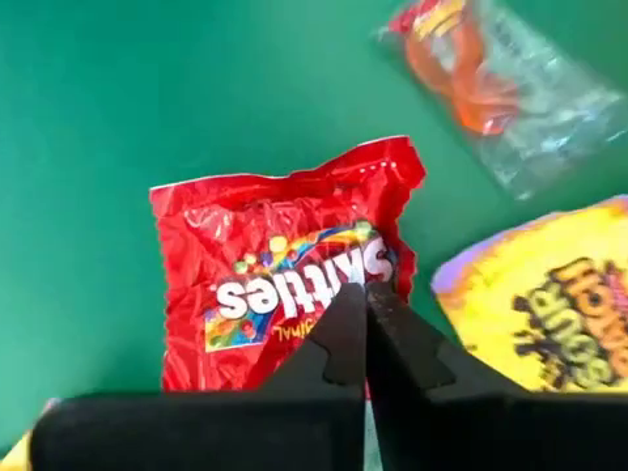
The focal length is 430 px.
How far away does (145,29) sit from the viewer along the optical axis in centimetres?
13.9

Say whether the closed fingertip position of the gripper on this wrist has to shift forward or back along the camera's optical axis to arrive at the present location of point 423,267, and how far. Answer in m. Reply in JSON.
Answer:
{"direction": "forward", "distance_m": 0.025}

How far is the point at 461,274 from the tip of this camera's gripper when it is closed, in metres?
0.03

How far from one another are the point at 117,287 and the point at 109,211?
0.03 m

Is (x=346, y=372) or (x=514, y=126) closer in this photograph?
(x=346, y=372)

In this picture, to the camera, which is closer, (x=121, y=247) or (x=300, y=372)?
(x=300, y=372)

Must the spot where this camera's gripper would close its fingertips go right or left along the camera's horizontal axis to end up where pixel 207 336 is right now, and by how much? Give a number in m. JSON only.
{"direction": "left", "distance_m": 0.044}

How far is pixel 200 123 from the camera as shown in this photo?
13.9 cm

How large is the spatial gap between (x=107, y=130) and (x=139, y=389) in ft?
0.29

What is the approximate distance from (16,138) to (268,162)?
0.284 feet

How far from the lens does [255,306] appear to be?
0.401ft

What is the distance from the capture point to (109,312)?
145 millimetres

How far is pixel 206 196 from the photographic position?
127mm

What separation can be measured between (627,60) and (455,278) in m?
0.09

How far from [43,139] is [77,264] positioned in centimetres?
4.3

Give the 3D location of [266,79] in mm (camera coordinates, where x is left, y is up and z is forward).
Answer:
(15, 50, 136)

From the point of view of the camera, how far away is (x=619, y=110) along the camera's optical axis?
127 millimetres

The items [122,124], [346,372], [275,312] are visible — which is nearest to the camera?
[346,372]

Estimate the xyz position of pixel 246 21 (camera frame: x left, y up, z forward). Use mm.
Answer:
(21, 68, 136)

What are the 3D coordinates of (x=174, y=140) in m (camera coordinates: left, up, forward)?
(0.045, 0.031, 0.140)

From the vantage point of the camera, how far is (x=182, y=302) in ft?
0.42

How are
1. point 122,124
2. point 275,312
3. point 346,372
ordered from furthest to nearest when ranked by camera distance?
point 122,124 > point 275,312 > point 346,372

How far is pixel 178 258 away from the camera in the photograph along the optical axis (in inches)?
5.07

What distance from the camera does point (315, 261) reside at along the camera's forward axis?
0.392 ft

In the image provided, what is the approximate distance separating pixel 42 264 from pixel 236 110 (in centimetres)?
8.4

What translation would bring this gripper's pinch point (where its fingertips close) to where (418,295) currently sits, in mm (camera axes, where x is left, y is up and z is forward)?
(-19, -1, 24)
